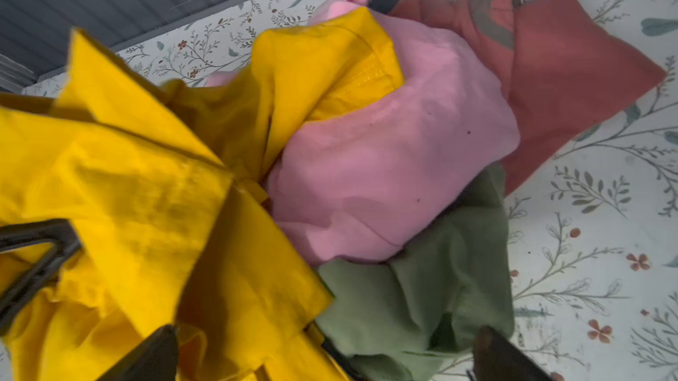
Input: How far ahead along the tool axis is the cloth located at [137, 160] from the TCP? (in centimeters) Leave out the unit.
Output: 7.0
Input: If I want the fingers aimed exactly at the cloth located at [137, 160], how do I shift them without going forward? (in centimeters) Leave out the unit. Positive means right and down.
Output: (-8.9, -2.8)
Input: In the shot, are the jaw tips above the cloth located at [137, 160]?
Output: no
